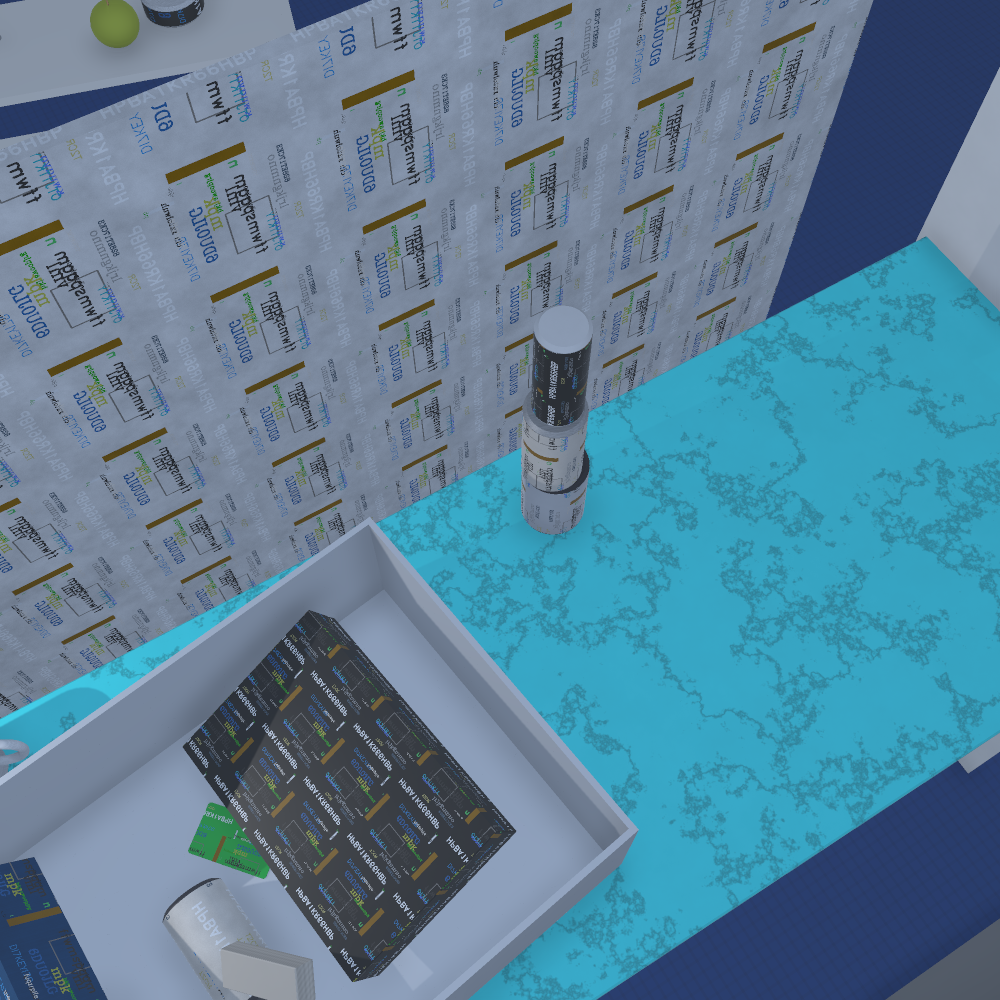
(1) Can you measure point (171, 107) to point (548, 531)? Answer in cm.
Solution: Just about 60.2 cm.
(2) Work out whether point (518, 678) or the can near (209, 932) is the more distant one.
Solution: Point (518, 678) sits farther back.
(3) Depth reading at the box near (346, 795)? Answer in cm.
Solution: Its depth is about 109.9 cm.
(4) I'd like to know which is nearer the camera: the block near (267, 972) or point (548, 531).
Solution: The closer one is the block near (267, 972).
